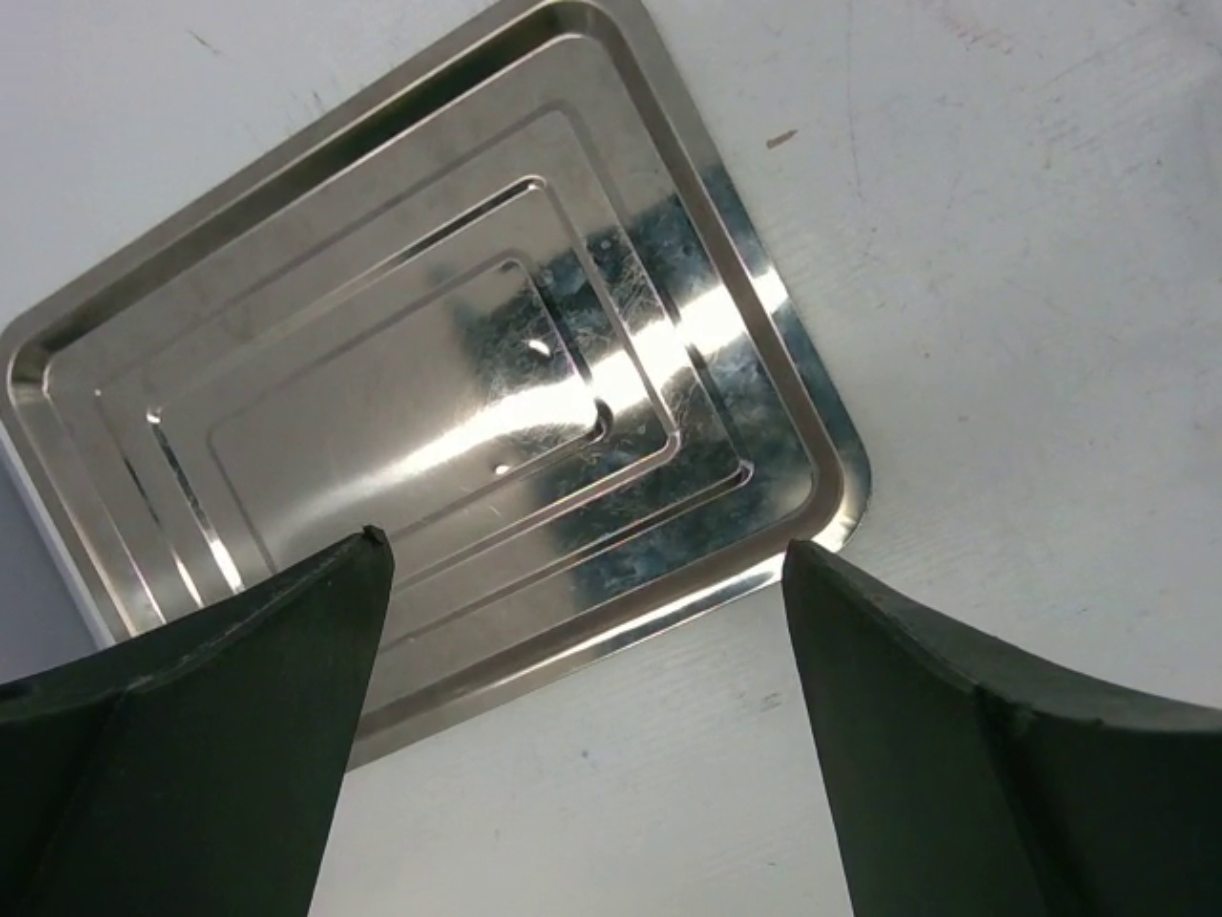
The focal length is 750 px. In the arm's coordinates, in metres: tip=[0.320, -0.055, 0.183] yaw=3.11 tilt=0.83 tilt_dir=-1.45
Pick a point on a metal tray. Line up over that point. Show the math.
Metal tray: pixel (482, 319)
Where the gripper would land: (665, 480)
Offset right in the picture: about -0.079 m
Offset up in the picture: about 0.068 m
Picture right, in the arm's axes = (cos(yaw), sin(yaw)) = (cos(3.11), sin(3.11)) = (-1.000, 0.032)
Picture up, in the arm's axes = (-sin(yaw), cos(yaw)) = (-0.032, -1.000)
Move = offset right * picture right + offset up * picture up = -0.079 * (-1.000, 0.032) + 0.068 * (-0.032, -1.000) = (0.077, -0.071) m
Goal = tip + move = (0.320, -0.055) + (0.077, -0.071) = (0.397, -0.126) m
Distance to move = sqrt(0.077^2 + (-0.071)^2) = 0.105 m
Lined up before the move (within 0.02 m)? 0.105 >= 0.02, so no
